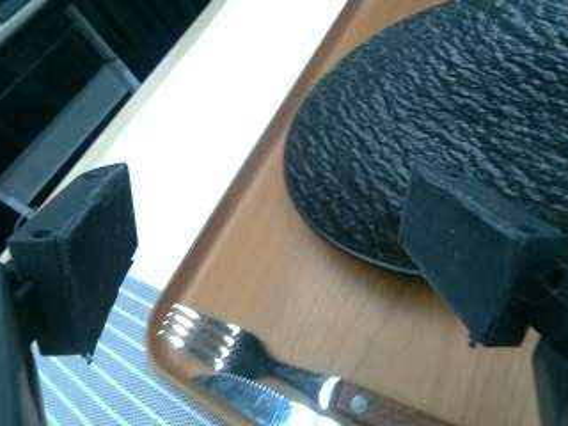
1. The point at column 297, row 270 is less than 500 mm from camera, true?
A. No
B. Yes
B
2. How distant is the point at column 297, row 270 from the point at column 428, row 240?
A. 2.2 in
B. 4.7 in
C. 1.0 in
B
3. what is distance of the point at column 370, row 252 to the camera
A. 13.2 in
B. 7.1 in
B
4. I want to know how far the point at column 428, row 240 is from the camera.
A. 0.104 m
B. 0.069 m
A
